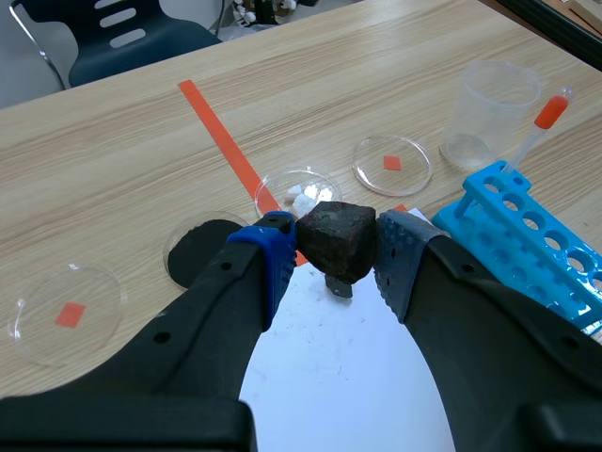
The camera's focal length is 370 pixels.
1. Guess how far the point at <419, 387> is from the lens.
292mm.
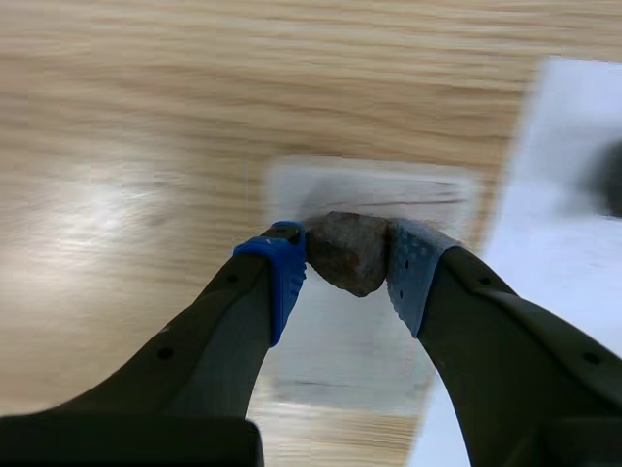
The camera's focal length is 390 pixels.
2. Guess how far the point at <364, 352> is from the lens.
137mm.
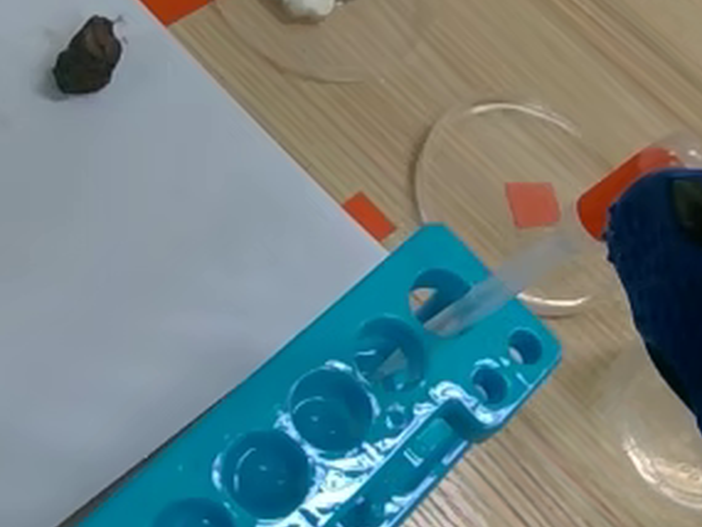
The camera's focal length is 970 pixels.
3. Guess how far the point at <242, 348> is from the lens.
306mm.
